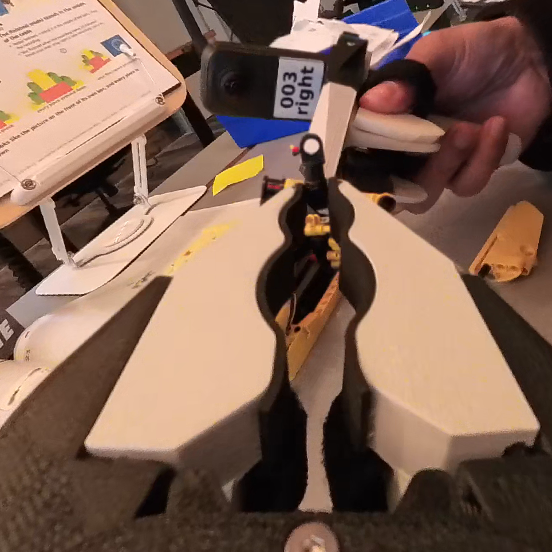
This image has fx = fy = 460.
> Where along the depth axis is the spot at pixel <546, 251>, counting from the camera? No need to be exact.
It's about 26 cm away.
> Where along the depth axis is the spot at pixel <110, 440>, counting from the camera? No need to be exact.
It's about 7 cm away.
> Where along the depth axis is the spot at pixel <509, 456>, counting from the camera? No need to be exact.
It's about 6 cm away.
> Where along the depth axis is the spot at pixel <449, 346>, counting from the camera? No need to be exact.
It's about 8 cm away.
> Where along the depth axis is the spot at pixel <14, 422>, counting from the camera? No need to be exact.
It's about 7 cm away.
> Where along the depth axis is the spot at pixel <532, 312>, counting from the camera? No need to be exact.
It's about 23 cm away.
